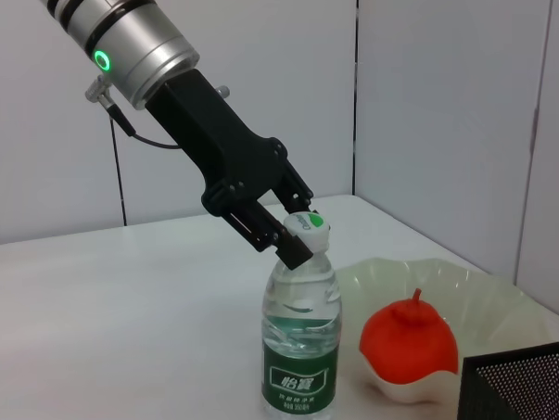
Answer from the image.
Query: Pixel (452, 382) closer than 260 millimetres to the lens? Reply YES or NO.
Result: NO.
Query: What depth would a depth sensor at the camera report for pixel (52, 31)? Roughly is fine. Spell it out.
Result: Seven hundred seventy-four millimetres.
Query: Taking depth into account, what's the distance between pixel (22, 302) and pixel (437, 293)? Roughly is fine. Spell it out.
Result: Four hundred seventy-one millimetres.
Query: Give an estimate of the distance between pixel (374, 185) and pixel (75, 369). Roughly is fine. Spell it out.
Result: Five hundred seventy-one millimetres.
